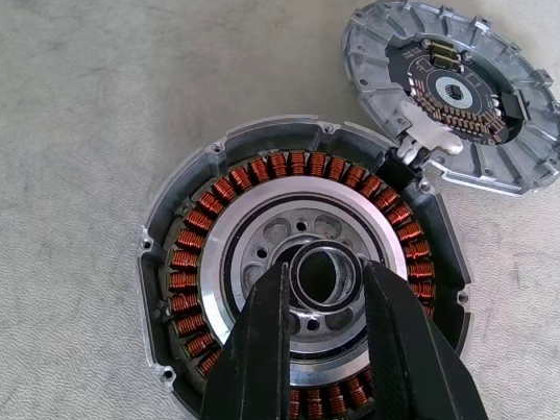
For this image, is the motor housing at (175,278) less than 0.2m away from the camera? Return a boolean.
True
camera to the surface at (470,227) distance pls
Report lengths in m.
I'd estimate 0.147m.
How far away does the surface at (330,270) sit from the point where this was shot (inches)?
Estimated at 4.1in.
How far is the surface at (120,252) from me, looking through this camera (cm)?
Approximately 13.0cm.
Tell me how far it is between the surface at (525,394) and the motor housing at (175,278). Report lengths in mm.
approx 118mm
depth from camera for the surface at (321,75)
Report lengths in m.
Roughly 0.160m from the viewpoint.
